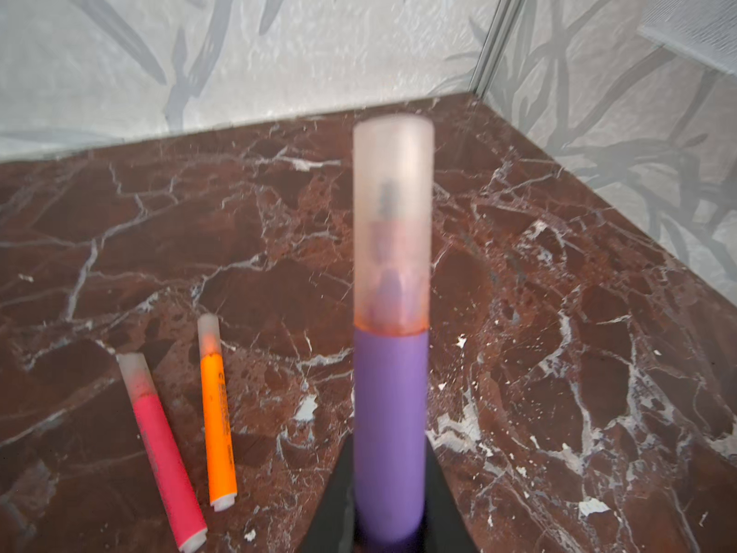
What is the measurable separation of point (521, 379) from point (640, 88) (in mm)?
510

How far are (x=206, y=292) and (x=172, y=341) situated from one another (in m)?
0.048

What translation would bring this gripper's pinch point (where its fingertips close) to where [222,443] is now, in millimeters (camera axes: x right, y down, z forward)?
(-105, 56, 126)

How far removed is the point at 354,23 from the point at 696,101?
1.708ft

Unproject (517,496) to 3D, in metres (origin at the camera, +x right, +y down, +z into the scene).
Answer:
(0.119, 0.162, 0.237)

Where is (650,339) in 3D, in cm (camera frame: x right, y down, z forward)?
(33.5, 7.0, 34.4)

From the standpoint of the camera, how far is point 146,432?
218 millimetres

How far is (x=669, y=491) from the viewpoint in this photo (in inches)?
9.95

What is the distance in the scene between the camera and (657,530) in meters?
0.235

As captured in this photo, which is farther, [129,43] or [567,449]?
[129,43]

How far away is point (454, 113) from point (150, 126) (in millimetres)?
485

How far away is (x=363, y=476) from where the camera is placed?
6.2cm

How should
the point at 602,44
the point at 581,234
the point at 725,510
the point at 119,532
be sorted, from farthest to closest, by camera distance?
the point at 602,44 > the point at 581,234 > the point at 725,510 > the point at 119,532

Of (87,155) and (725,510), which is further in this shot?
(87,155)

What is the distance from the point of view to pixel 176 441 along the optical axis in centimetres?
22.8

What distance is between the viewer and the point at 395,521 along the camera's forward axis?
0.061 metres

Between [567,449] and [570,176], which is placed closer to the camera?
[567,449]

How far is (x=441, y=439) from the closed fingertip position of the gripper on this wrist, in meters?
0.183

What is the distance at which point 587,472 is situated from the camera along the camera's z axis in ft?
0.831

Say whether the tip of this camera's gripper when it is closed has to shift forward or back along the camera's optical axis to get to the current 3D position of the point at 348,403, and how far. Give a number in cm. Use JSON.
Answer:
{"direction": "forward", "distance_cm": 16.4}

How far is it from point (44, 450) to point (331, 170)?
355mm

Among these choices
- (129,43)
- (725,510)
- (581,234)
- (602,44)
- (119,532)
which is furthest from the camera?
(602,44)

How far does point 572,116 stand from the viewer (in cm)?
56.4

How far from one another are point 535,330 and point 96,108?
56.0 cm

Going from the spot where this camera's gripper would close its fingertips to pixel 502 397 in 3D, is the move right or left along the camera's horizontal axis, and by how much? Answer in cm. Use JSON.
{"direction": "right", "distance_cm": 11.9}

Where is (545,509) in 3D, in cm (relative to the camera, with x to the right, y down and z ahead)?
(13.9, 17.0, 23.4)

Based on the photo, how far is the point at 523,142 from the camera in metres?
0.560
